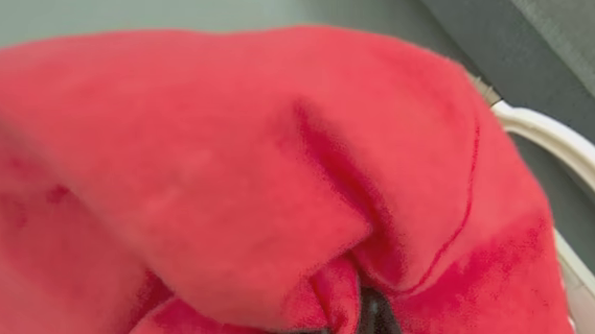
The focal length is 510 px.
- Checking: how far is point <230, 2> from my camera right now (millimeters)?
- It's roughly 434 mm from the lens.
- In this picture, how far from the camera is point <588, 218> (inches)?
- Around 14.1 in.
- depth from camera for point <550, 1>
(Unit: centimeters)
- Close to 29.6 cm.
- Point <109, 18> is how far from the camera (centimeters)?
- Close to 39.5 cm.
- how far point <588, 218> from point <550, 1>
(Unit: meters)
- Around 0.159 m.
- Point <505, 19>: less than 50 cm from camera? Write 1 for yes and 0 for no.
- 1
